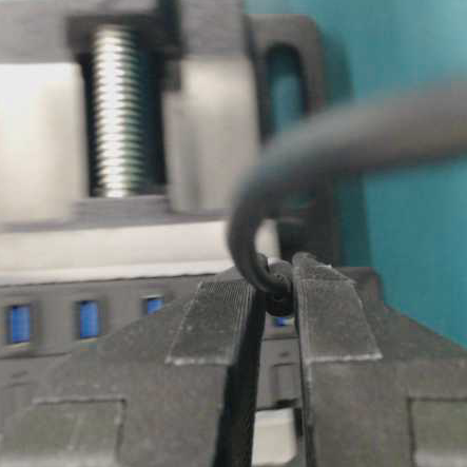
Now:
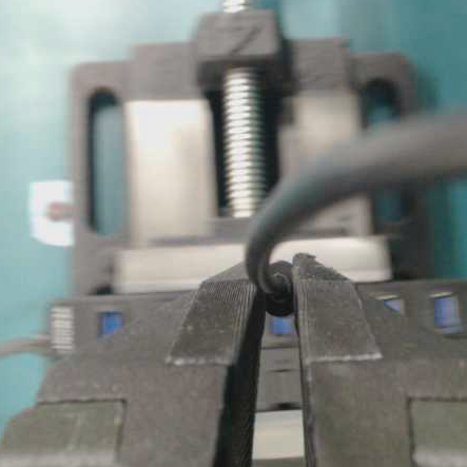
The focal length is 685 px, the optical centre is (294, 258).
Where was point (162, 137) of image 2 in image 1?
[24, 106]
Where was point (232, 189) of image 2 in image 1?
[103, 165]
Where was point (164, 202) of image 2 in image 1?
[26, 181]
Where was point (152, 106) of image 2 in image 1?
[12, 70]
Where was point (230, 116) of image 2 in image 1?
[101, 80]
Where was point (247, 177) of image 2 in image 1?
[120, 152]
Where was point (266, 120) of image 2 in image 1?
[144, 87]
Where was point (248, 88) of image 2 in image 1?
[122, 49]
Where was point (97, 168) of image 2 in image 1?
out of view
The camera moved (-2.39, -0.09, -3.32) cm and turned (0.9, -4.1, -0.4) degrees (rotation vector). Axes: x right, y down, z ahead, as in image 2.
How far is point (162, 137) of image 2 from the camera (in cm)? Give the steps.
Match in image 1: (24, 106)
Lens distortion: small
With the camera's turn undone = (24, 106) rotated by (-0.9, 4.1, 0.4) degrees = (81, 119)
Shift in x = 81 - 162 = -81 px
Pixels from centre = 81 - 294 = -213 px
Depth = (focal length * move right - pixels from centre * move ahead) / shift = (685 * (-2.39) - (-213) * (-3.32)) / (-81) = (-1637.15 - 707.16) / (-81) = -2344.31 / (-81) = 28.9 cm
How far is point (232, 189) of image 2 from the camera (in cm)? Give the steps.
Match in image 1: (103, 165)
Lens distortion: small
With the camera's turn undone = (103, 165) rotated by (-0.9, 4.1, 0.4) degrees = (156, 176)
Shift in x = 156 - 232 = -76 px
Pixels from centre = 156 - 294 = -138 px
Depth = (focal length * move right - pixels from centre * move ahead) / shift = (685 * (-2.39) - (-138) * (-3.32)) / (-76) = (-1637.15 - 458.16) / (-76) = -2095.31 / (-76) = 27.6 cm
